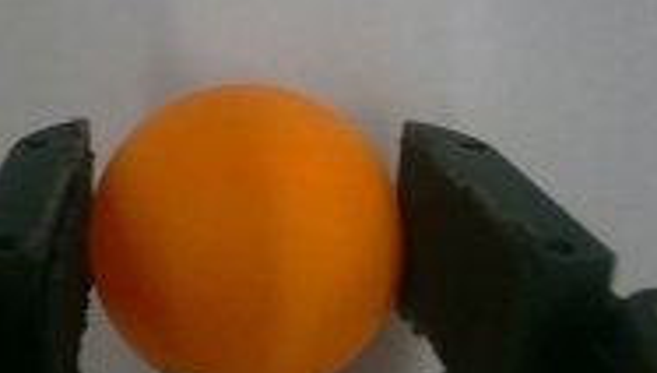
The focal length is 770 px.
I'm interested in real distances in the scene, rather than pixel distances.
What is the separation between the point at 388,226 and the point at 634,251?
0.173 feet

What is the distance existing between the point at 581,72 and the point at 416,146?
42 millimetres

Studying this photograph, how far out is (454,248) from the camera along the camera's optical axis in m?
0.084

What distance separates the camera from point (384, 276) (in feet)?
0.288

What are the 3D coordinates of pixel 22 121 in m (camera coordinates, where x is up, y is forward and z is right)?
(0.011, 0.120, -0.051)

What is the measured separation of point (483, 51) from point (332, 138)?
0.143ft

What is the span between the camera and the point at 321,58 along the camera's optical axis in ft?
0.399

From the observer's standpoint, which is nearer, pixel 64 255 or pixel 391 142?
pixel 64 255

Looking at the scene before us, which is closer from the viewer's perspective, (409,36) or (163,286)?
(163,286)

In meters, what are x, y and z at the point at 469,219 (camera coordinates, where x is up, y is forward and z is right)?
(-0.003, 0.082, 0.014)

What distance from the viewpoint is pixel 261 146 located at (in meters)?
0.085

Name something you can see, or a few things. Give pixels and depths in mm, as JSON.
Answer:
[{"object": "orange ball", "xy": [244, 241], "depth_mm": 78}]

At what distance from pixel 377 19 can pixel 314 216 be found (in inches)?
2.00

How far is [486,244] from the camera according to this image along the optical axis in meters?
0.078

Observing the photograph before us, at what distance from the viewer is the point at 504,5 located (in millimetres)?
123

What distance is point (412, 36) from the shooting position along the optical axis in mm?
122

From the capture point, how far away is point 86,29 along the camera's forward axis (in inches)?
4.72
